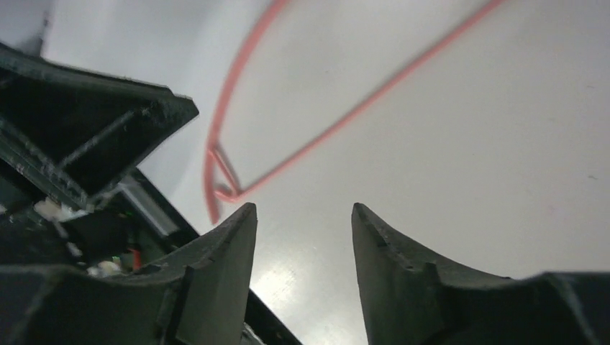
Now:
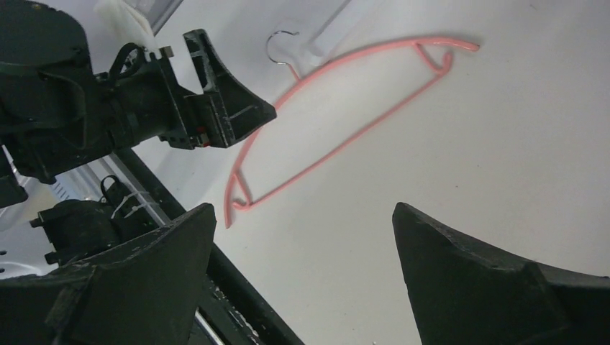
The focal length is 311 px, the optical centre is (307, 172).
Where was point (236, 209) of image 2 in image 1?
[221, 199]
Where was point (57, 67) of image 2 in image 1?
moved
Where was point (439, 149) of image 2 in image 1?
[560, 106]
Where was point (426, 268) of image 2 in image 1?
on the gripper
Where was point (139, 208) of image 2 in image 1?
[114, 197]
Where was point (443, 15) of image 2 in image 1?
out of view
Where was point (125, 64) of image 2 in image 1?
moved
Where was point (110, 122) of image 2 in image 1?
moved
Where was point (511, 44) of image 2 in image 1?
out of view
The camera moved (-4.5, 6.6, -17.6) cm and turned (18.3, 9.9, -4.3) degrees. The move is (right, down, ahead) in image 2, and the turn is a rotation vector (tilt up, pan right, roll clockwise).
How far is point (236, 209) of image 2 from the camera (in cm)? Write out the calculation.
Same point in image 1: (221, 199)
Lens distortion: small
With the camera's turn undone = (221, 199) rotated by (-18.3, -9.9, 4.3) degrees = (143, 302)
Shift in x = 143 − 236 = -93 px
Pixels from centre = 143 − 307 = -164 px
Depth = (focal length × move right − pixels from centre × move ahead) ÷ shift = (311 × (-4.5) − (-164) × (-17.6)) ÷ (-93) = (-1399.5 − 2886.4) ÷ (-93) = -4285.9 ÷ (-93) = 46.1 cm
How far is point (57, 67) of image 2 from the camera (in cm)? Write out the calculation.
Same point in image 1: it moved, so can't triangulate
Depth ≈ 17.9 cm
